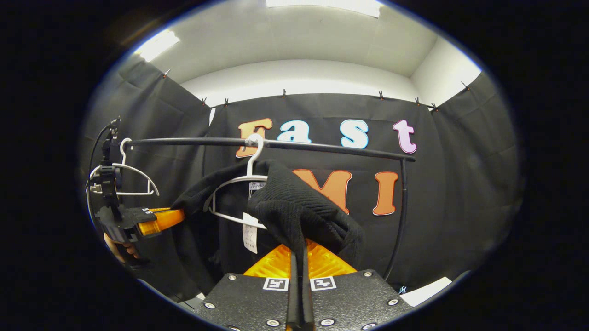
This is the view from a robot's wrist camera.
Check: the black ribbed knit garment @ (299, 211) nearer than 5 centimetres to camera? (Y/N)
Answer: N
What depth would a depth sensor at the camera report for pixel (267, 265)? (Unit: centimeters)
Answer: Roughly 8.5 centimetres
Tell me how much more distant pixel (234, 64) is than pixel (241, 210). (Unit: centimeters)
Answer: Roughly 143.5 centimetres
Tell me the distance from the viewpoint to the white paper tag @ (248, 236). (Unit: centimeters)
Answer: Roughly 27.6 centimetres
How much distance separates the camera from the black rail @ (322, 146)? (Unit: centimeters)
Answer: Roughly 32.3 centimetres
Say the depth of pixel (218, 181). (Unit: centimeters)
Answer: Roughly 30.1 centimetres
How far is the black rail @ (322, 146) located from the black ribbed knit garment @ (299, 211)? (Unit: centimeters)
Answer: Roughly 22.8 centimetres
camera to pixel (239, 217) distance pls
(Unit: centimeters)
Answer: Roughly 30.2 centimetres
